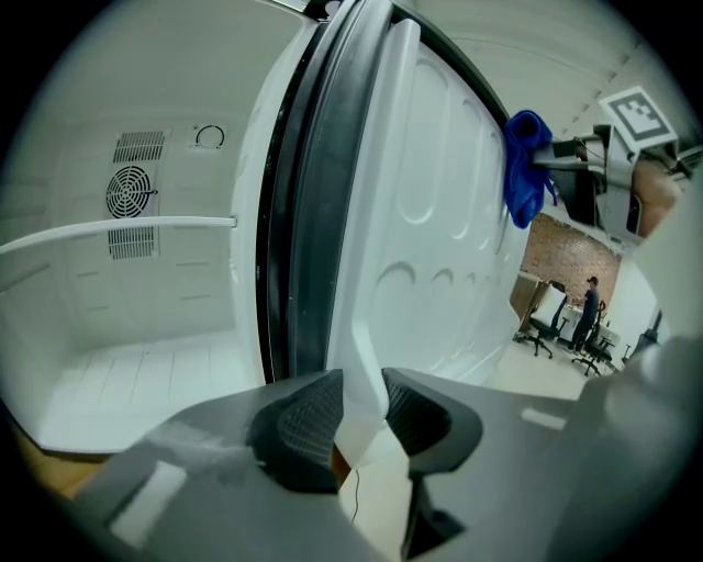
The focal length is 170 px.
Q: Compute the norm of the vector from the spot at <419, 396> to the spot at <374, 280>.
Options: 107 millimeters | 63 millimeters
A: 63 millimeters
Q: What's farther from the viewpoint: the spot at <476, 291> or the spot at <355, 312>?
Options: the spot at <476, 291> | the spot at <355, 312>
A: the spot at <476, 291>
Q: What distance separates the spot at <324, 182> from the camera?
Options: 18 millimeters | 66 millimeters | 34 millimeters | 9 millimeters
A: 66 millimeters
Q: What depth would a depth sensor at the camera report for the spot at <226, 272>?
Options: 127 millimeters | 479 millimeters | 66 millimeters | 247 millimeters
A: 247 millimeters
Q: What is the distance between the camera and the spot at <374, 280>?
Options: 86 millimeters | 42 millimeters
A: 86 millimeters
